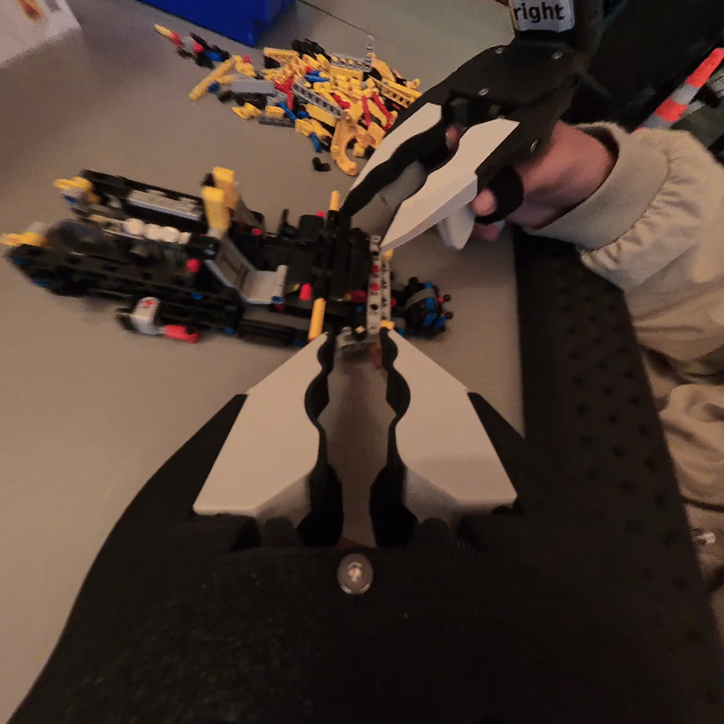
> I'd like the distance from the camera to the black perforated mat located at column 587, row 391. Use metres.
0.206 m
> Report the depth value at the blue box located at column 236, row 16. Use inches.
12.3 in
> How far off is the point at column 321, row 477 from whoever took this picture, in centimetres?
7.3 cm
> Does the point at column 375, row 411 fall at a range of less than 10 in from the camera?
yes
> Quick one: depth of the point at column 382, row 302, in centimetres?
18.0 cm
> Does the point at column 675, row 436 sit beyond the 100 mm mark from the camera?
yes
